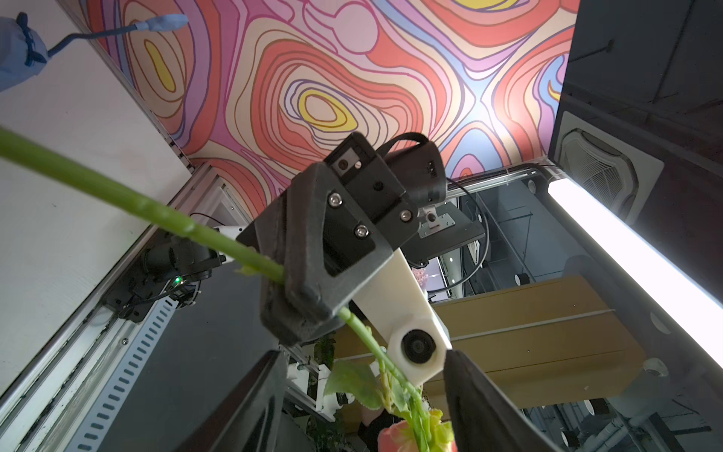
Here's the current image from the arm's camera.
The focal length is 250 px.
The distance between the camera and the surface at (262, 81) comes out to 0.571 metres.
Relative to the camera, the surface at (205, 188) sits at a depth of 0.656 metres.
From the viewpoint of this photo, the surface at (123, 354) is 0.402 metres away.
For the surface at (634, 242) versus the surface at (530, 330), the deeper object is the surface at (530, 330).
Measured point to point, the surface at (205, 188) and the surface at (598, 310) are 2.598 metres apart.
Measured from the camera, the surface at (598, 310) is 1.888 metres away.
The direct distance between the surface at (110, 278) and the surface at (634, 242) works out to 0.926 metres.
The real-world distance between the surface at (123, 354) and the surface at (530, 330) is approximately 2.365 metres.
